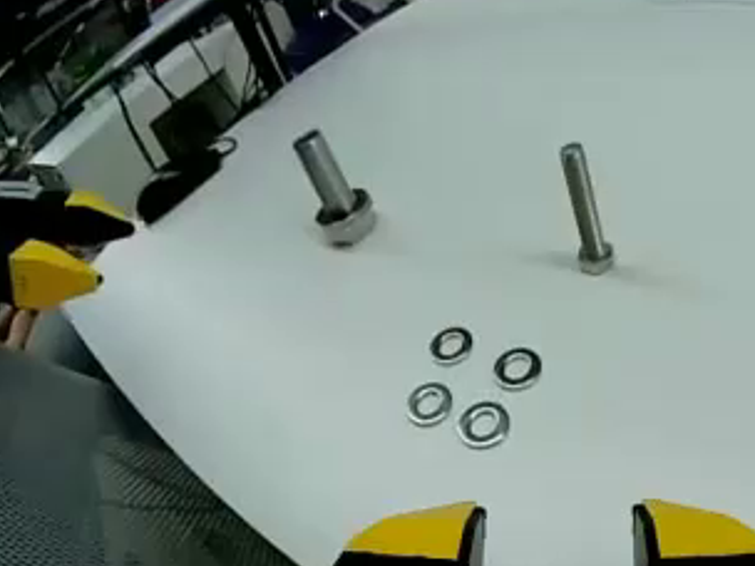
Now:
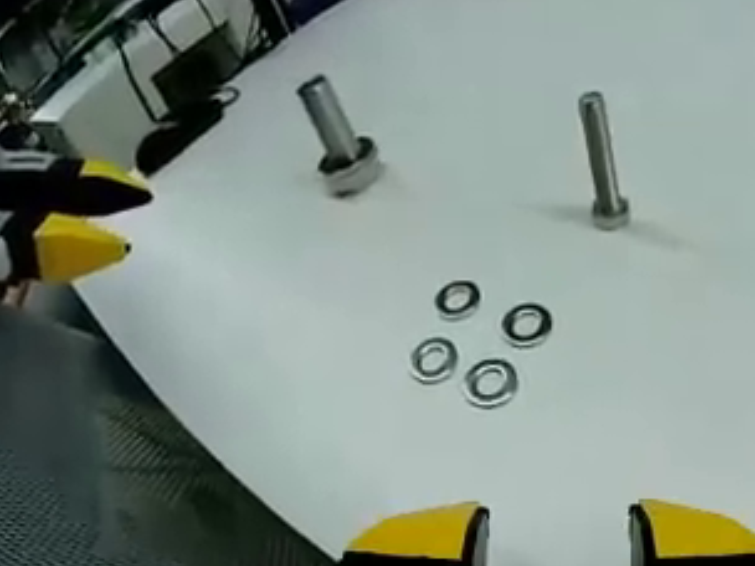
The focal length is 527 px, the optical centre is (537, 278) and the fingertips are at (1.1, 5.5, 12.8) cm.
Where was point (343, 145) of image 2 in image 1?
[339, 197]
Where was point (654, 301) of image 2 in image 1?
[640, 340]
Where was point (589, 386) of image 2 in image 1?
[579, 420]
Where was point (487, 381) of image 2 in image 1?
[481, 423]
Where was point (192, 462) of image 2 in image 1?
[193, 502]
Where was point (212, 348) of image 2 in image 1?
[212, 392]
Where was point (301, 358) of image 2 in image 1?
[300, 403]
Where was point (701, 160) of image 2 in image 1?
[683, 201]
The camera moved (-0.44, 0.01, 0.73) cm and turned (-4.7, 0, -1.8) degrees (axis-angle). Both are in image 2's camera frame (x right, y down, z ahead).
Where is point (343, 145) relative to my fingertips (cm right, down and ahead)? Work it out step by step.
Same point in image 1: (339, 197)
Lens distortion: too large to triangulate
Depth ≈ 27.3 cm
Right of the camera ≈ -10.8 cm
Down from the camera ≈ -7.5 cm
Offset = (right, down, depth) − fingertips = (-10.8, -7.5, 27.3) − (1.1, 5.5, 12.8) = (-11.9, -13.0, 14.5) cm
Between the fingers? no
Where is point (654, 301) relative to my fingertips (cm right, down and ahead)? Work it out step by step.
Same point in image 1: (640, 340)
Lens distortion: small
Without the rotation = (640, 340) rotated by (4.7, 0, 1.8) degrees = (638, 300)
Shift in x = 638 − 654 = -16 px
Pixels from centre = 638 − 537 = 101 px
Depth = (focal length × move right − pixels from centre × move ahead) / shift = (527 × (-0.44) − 101 × 0.73) / (-16) = (-231.88 − 73.73) / (-16) = -305.61 / (-16) = 19.1 cm
Right of the camera = (x − centre x) × depth / focal length = (654 − 537) × 19.1 / 527 = 4.2 cm
Down from the camera = (y − centre y) × depth / focal length = (301 − 278) × 19.1 / 527 = 0.8 cm
Offset = (right, down, depth) − fingertips = (4.2, 0.8, 19.1) − (1.1, 5.5, 12.8) = (3.1, -4.7, 6.3) cm
Between the fingers? no
